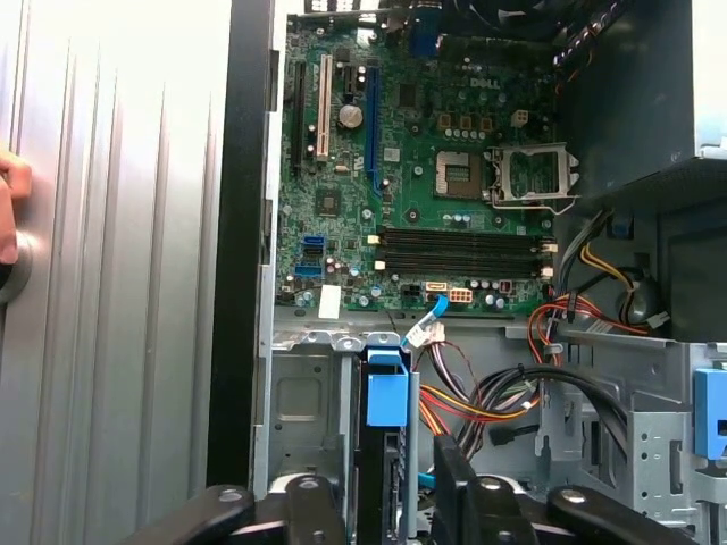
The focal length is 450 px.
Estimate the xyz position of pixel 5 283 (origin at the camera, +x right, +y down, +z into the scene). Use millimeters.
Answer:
(-278, 4, 344)

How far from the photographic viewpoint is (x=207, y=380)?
374 millimetres

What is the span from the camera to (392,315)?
37.7cm

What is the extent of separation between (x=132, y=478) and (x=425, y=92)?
0.41m

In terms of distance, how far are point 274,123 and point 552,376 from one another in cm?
26.0

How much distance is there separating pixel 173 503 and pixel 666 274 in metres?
0.47

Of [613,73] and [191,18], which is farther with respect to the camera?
[191,18]

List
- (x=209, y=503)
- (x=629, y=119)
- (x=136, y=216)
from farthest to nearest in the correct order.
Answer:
(x=136, y=216) → (x=629, y=119) → (x=209, y=503)

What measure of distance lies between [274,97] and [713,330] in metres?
0.37

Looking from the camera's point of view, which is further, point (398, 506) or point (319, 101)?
point (319, 101)

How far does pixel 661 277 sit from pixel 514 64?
23.3cm

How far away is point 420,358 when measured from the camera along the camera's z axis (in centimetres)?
38.1

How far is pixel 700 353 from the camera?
24.3cm

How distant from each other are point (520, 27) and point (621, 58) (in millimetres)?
76

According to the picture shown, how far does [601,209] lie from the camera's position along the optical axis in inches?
15.10

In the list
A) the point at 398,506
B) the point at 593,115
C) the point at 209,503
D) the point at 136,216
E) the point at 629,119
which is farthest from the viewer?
the point at 136,216

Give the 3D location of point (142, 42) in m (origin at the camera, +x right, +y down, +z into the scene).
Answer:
(-0.191, -0.204, 0.384)

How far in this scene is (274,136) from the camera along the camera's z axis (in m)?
0.22

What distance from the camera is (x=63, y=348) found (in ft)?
1.19

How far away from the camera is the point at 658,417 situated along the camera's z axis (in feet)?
0.78

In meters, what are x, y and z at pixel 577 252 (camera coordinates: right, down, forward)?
(0.182, -0.022, 0.379)

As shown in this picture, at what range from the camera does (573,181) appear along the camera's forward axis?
0.37 m

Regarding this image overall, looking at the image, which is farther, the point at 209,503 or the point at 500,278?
the point at 500,278
